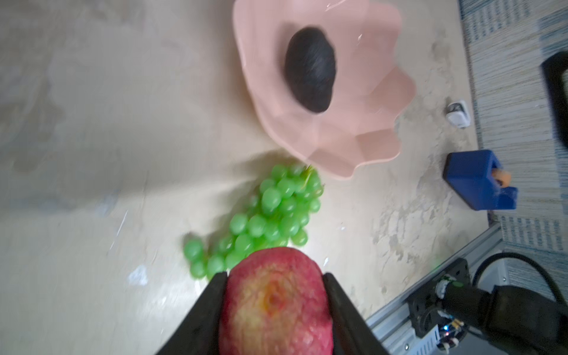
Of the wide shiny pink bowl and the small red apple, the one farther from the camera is the wide shiny pink bowl.
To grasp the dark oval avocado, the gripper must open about 2.4 inches.
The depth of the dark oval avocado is 8.3 inches.
